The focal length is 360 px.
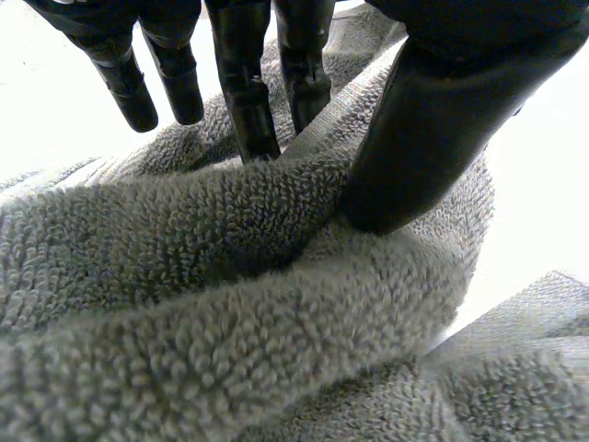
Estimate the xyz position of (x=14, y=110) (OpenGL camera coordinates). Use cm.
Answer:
(-41.7, 16.9, -53.1)

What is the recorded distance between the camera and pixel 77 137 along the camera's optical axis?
0.46 m

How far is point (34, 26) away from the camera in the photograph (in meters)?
0.65

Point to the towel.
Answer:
[229,313]

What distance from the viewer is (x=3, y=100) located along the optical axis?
1.829 feet

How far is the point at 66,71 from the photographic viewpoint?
0.65m

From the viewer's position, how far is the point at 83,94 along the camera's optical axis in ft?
1.85

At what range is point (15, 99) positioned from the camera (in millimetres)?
559

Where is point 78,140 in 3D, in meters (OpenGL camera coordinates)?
(-0.272, 0.105, -0.450)

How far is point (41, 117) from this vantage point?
508mm

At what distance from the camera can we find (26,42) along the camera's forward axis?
0.64 meters
